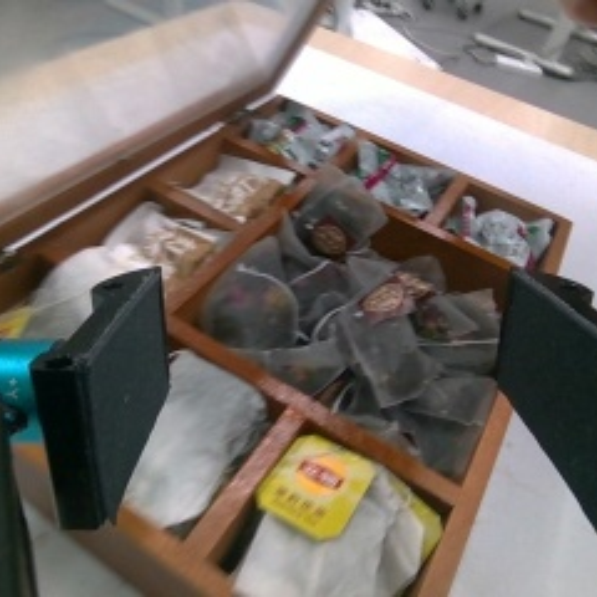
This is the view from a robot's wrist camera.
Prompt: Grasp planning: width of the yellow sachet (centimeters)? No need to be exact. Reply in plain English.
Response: 3 cm, roughly.

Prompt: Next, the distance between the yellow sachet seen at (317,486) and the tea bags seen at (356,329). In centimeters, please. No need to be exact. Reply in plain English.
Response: About 6 cm.

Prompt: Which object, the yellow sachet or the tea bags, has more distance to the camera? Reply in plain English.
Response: Farther: the tea bags

